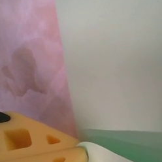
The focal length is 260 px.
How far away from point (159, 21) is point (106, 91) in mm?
38

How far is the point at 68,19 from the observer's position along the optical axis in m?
0.119

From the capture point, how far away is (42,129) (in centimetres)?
11.0

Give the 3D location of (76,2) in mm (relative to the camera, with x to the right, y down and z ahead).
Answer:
(-2, -32, 113)

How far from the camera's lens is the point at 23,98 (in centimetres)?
16.4

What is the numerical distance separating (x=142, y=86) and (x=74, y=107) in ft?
0.145

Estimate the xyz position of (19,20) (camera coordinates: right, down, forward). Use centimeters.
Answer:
(-3.1, -3.2, 14.8)

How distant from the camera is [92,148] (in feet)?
0.366

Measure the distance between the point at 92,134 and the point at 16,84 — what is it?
0.221ft

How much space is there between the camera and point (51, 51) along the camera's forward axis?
5.22 inches

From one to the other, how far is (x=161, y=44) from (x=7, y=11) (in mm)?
101

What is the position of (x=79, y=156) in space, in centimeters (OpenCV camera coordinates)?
(0.0, 3.1, 10.6)

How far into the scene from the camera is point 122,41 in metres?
0.098

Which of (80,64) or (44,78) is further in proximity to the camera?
(44,78)

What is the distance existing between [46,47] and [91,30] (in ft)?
0.109

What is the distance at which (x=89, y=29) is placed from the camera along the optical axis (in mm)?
110

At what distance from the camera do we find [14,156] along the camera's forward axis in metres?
0.100

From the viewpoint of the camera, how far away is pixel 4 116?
0.374 feet

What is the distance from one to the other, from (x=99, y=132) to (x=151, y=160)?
29 mm
